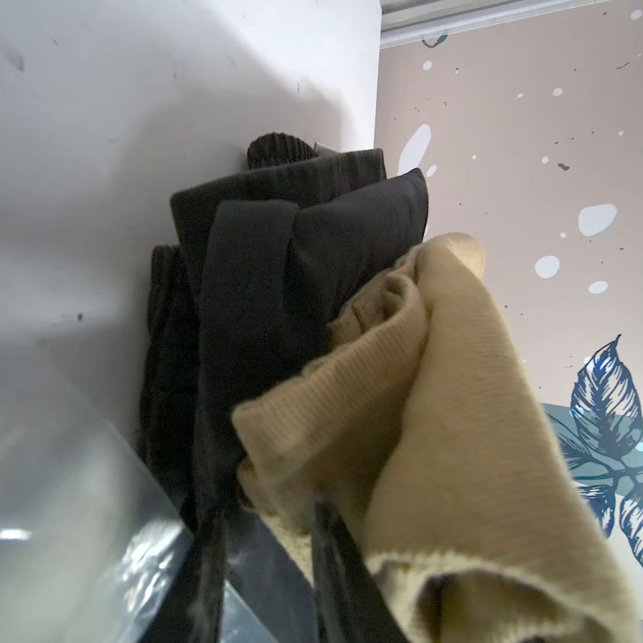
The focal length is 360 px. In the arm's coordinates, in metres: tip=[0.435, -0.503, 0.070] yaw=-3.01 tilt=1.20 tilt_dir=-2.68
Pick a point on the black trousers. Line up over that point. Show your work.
Black trousers: at (259, 278)
Going straight down, the gripper lands at: (248, 512)
Offset right in the image ≈ -0.005 m (measured in the arm's xy plane; from this camera angle, the point appears right of the landing spot)
Offset up in the image ≈ 0.060 m
Image right, in the arm's axes = (cos(yaw), sin(yaw)) = (cos(-3.01), sin(-3.01)) = (-0.991, -0.131)
Image up, in the arm's axes = (-sin(yaw), cos(yaw)) = (0.131, -0.991)
Move = offset right * image right + offset up * image up = -0.005 * (-0.991, -0.131) + 0.060 * (0.131, -0.991) = (0.013, -0.059) m
Target = tip + move = (0.435, -0.503) + (0.013, -0.059) = (0.448, -0.562) m
Distance to move = sqrt(0.013^2 + (-0.059)^2) = 0.060 m
Lined up before moving (within 0.02 m)? 0.060 >= 0.02, so no
